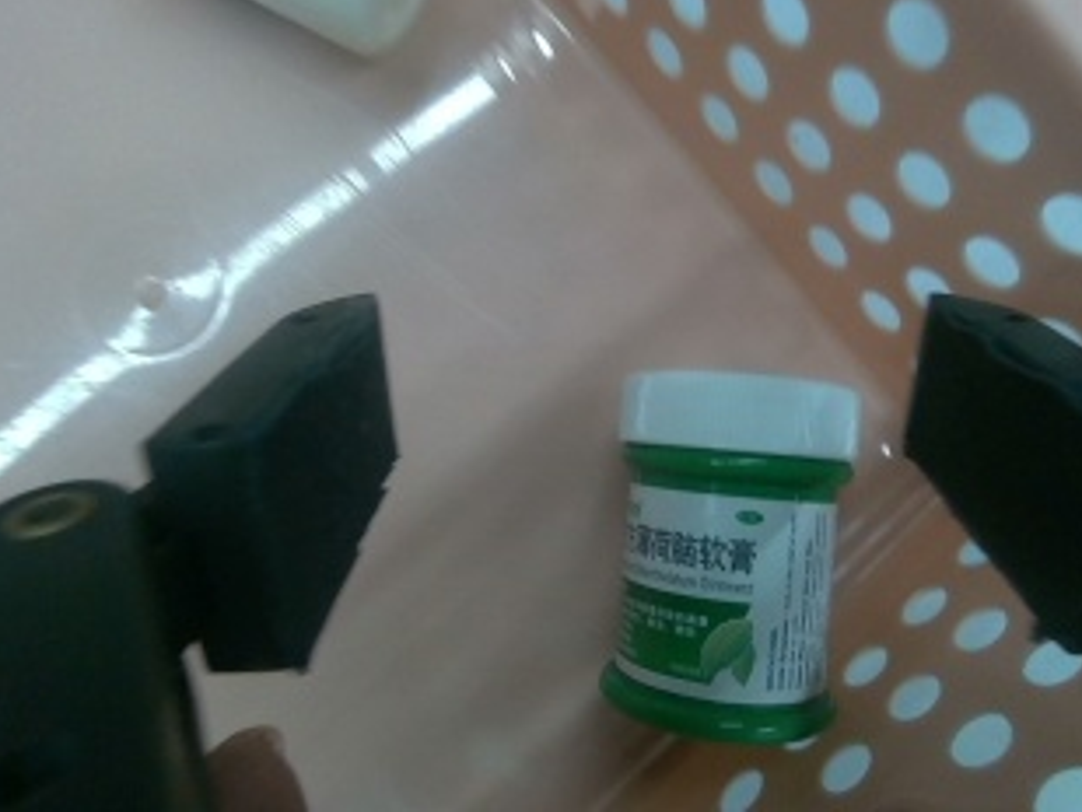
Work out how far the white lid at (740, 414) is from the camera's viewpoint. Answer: 11.2 cm
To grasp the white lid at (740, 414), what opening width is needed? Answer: 1.1 cm
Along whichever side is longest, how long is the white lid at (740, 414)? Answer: 3.8 cm
